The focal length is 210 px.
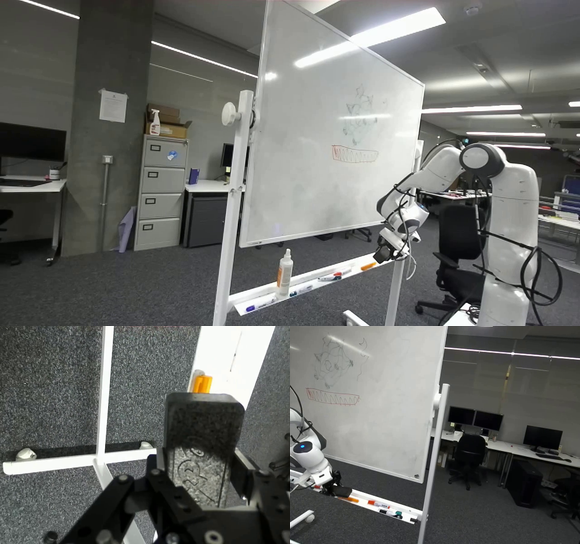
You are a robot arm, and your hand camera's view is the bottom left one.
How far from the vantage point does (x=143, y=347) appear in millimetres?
994

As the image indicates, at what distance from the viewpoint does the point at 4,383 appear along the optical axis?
830 mm

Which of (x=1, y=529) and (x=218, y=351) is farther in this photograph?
(x=1, y=529)

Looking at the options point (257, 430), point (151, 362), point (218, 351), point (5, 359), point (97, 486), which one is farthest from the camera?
point (257, 430)

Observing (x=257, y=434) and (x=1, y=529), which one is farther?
(x=257, y=434)

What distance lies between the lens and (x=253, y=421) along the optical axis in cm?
161.7

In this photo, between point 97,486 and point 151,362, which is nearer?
point 151,362

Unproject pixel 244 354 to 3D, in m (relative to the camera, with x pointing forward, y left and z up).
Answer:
(0.260, -0.128, 0.103)

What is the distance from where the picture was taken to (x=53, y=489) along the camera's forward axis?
1116mm

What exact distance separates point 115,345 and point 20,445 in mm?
619

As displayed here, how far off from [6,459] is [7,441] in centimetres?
8.9

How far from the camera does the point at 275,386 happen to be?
154.2 centimetres

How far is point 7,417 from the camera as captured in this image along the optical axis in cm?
88.4

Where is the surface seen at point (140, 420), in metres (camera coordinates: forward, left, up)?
(1.159, 0.026, 0.082)

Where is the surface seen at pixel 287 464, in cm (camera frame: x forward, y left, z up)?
(207.8, -147.6, -30.0)

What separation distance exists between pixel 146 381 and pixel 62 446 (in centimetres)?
53.1

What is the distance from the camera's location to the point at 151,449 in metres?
1.19

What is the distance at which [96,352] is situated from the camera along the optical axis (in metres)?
0.92

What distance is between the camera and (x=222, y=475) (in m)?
0.15

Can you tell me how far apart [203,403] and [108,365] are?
2.529 feet

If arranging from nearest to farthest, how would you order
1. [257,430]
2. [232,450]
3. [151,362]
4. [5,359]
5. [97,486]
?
[232,450] < [5,359] < [151,362] < [97,486] < [257,430]

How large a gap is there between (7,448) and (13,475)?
143 millimetres

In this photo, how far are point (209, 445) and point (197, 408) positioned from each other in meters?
0.03
